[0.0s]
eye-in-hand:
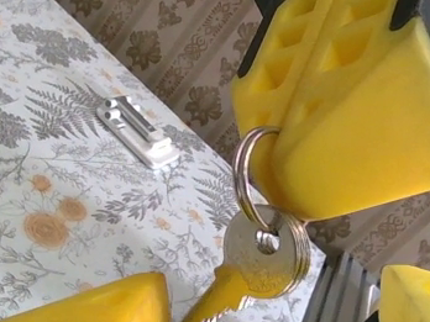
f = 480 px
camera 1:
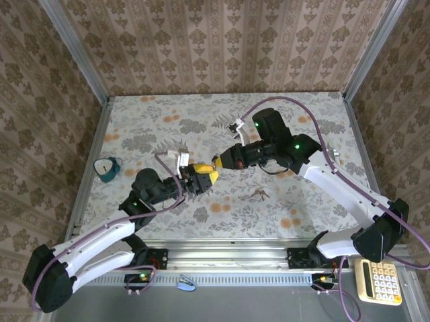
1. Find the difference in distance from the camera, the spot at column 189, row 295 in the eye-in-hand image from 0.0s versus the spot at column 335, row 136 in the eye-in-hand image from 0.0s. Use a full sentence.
Compared with the spot at column 335, row 136 in the eye-in-hand image from 0.0s, the spot at column 189, row 295 in the eye-in-hand image from 0.0s is farther from the lens by 412 mm.
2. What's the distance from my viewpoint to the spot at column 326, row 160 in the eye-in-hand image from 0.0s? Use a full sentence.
The distance between the lens and the spot at column 326, row 160 in the eye-in-hand image from 0.0s is 86 mm.
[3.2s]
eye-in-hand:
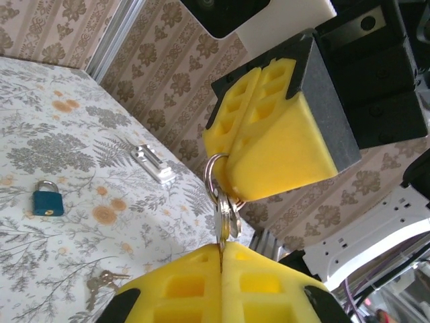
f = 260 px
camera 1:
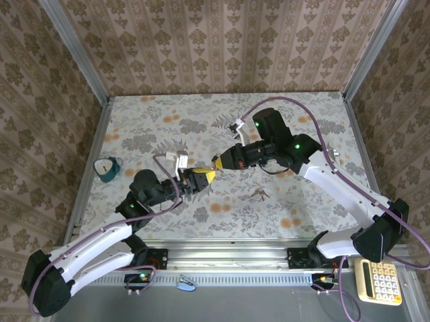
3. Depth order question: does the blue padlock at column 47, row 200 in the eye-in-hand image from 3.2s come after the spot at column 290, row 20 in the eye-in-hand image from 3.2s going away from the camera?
yes
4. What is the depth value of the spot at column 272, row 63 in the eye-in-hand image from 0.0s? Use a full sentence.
The estimated depth of the spot at column 272, row 63 in the eye-in-hand image from 0.0s from the camera is 109 mm.
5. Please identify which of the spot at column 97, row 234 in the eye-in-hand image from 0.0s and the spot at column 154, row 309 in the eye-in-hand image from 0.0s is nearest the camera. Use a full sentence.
The nearer to the camera, of the spot at column 97, row 234 in the eye-in-hand image from 0.0s and the spot at column 154, row 309 in the eye-in-hand image from 0.0s, is the spot at column 154, row 309 in the eye-in-hand image from 0.0s.
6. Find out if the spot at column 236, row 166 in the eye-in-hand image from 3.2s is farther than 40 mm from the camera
yes
